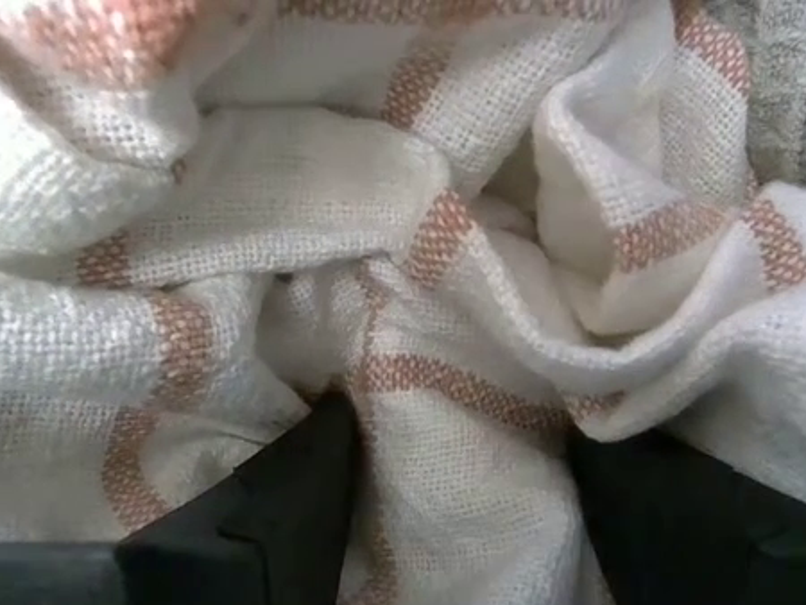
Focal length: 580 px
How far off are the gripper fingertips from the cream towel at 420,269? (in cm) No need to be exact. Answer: roughly 4 cm
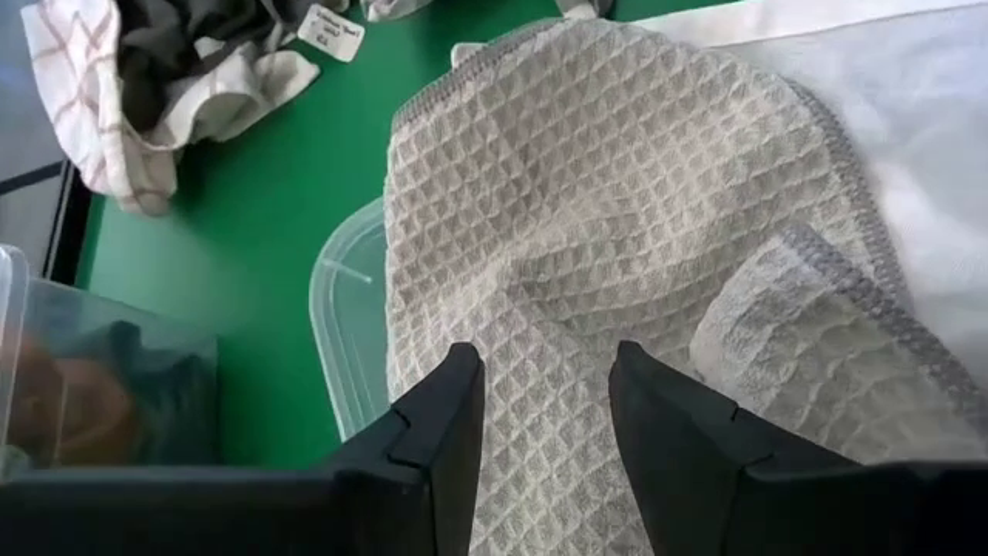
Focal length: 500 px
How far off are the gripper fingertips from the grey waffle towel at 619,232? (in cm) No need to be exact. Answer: roughly 7 cm
